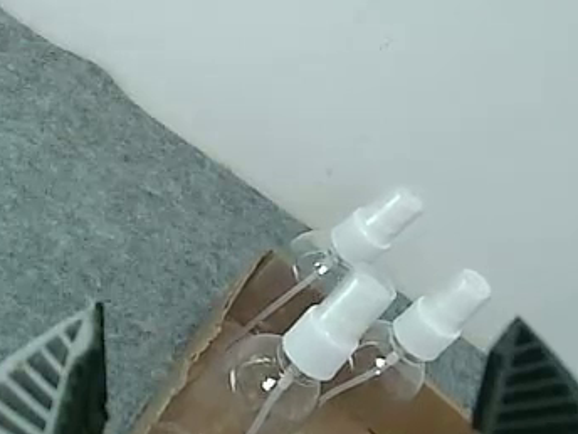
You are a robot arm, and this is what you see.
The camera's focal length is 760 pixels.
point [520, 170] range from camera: 51.5 centimeters
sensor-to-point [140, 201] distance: 46.7 centimeters
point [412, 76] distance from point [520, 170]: 9.5 centimeters
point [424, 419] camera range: 45.0 centimeters
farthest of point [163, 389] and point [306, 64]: point [306, 64]
